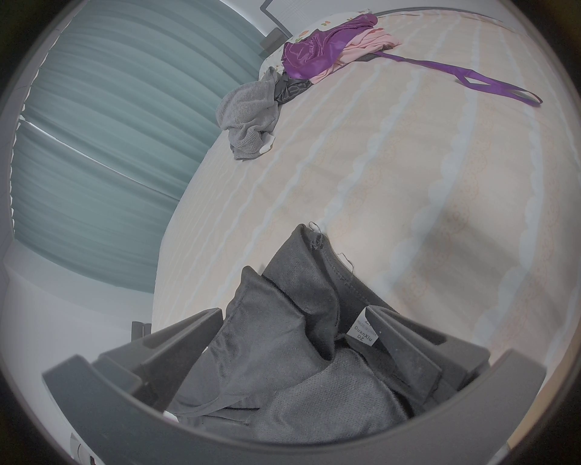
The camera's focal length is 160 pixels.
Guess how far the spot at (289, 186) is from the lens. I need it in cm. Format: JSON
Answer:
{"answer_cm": 20.1}
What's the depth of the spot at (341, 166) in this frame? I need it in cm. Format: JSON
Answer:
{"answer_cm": 15.7}
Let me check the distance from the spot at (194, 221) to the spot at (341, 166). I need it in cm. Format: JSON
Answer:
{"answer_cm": 49.6}
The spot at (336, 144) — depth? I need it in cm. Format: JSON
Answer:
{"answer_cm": 17.1}
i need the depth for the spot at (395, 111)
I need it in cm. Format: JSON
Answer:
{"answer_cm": 12.8}
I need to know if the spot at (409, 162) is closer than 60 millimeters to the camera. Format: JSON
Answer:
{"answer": false}
